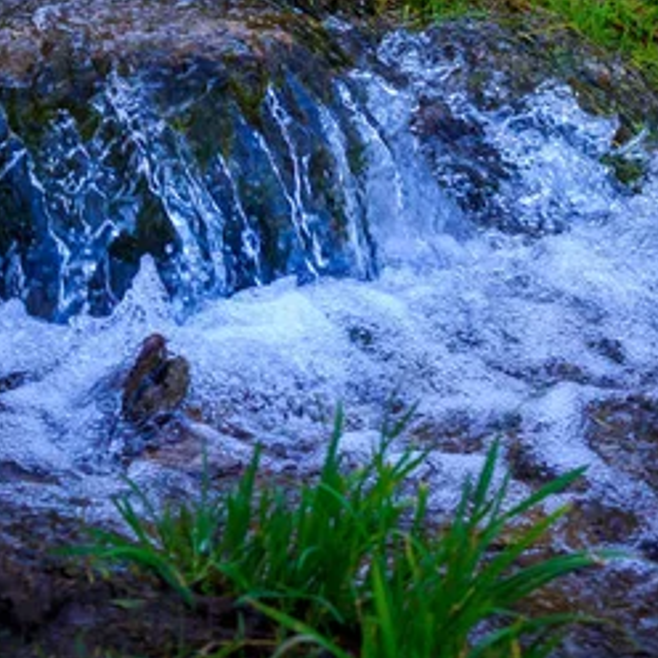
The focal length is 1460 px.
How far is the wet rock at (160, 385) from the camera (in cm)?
326.0
